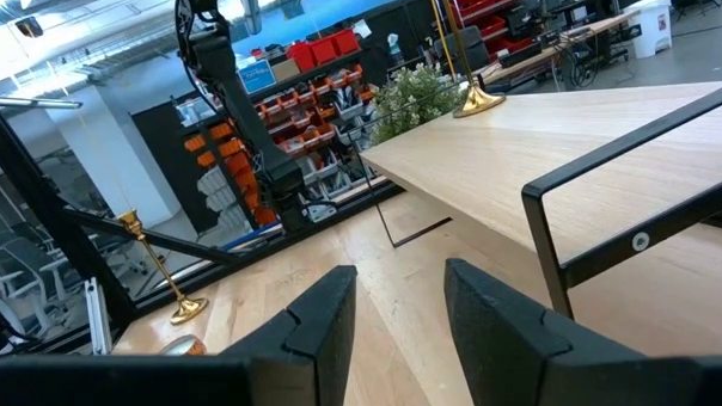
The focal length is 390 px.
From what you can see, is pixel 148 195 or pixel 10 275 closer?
pixel 10 275

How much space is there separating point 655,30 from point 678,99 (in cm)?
505.6

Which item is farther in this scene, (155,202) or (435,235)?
(155,202)

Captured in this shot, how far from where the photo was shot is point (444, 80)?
645 millimetres

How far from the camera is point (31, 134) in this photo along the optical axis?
434.4cm

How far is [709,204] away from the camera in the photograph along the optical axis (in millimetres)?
154

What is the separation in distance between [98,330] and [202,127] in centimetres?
222.4

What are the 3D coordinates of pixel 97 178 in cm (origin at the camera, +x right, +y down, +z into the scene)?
(-316.9, -29.4, 459.4)

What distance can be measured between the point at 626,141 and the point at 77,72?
543.8 cm

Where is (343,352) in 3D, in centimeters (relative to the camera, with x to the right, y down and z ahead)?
(-0.4, 3.1, 8.0)

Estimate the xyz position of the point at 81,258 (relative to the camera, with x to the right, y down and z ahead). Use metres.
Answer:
(-0.490, 0.098, 0.669)

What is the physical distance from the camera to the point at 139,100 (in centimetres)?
462.2

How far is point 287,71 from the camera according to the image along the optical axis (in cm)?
224.2

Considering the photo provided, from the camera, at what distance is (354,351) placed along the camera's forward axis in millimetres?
388

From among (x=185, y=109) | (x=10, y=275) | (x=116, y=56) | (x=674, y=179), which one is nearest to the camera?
(x=674, y=179)

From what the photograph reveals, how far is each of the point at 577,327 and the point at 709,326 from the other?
0.951ft

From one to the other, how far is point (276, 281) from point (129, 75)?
5.015 meters

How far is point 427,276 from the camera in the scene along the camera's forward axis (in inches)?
18.31

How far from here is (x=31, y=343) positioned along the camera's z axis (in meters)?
0.749

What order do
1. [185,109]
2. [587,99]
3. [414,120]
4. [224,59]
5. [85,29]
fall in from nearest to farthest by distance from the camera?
1. [587,99]
2. [414,120]
3. [224,59]
4. [185,109]
5. [85,29]

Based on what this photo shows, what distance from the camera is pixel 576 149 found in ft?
0.817

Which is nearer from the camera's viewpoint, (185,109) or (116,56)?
(185,109)

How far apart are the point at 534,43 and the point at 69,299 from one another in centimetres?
434.7
